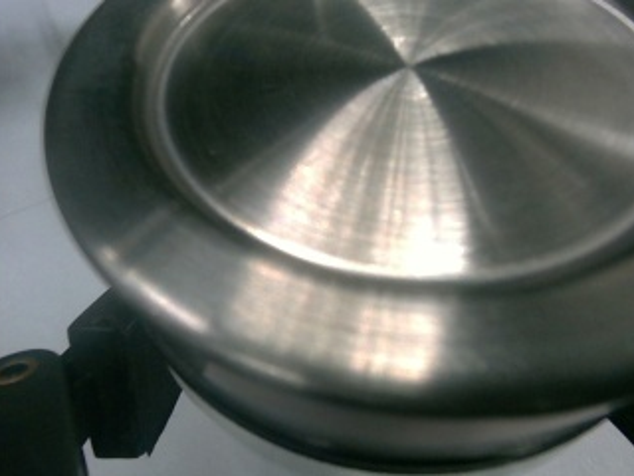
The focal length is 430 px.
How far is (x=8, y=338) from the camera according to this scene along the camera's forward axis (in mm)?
187

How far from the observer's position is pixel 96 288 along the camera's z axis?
0.648 ft

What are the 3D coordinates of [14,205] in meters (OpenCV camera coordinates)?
(-0.158, -0.017, 0.230)

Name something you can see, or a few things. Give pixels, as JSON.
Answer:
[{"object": "lid", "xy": [411, 187]}]

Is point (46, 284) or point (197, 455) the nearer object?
point (197, 455)

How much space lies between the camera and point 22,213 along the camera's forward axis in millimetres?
227

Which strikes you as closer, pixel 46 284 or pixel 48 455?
pixel 48 455

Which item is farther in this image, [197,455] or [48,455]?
[197,455]

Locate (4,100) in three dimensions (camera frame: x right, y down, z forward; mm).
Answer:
(-199, -88, 281)

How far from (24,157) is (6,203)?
0.111 feet

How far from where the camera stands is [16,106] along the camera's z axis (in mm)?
277

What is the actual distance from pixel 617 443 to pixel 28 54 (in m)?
0.40

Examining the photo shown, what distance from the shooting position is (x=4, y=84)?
0.29m

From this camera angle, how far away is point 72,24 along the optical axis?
1.078ft

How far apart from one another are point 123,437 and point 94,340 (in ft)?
0.06

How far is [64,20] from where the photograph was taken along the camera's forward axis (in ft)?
1.09

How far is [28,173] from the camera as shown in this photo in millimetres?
243

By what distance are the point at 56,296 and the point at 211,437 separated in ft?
0.33
